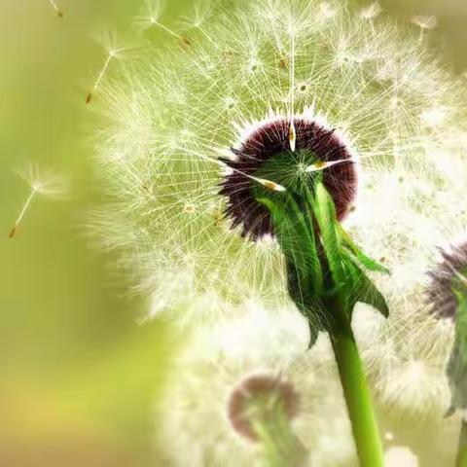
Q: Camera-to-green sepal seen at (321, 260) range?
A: Depth: 137 millimetres.
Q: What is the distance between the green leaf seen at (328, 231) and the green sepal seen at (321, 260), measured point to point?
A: Best guess: 4 millimetres.
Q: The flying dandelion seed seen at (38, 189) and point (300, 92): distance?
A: About 34 millimetres apart.
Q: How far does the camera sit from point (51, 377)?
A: 128 millimetres.
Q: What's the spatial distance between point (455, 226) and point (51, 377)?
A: ~54 millimetres
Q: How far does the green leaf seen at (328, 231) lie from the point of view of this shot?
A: Approximately 138 millimetres.
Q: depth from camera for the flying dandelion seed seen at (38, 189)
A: Maybe 131 millimetres.
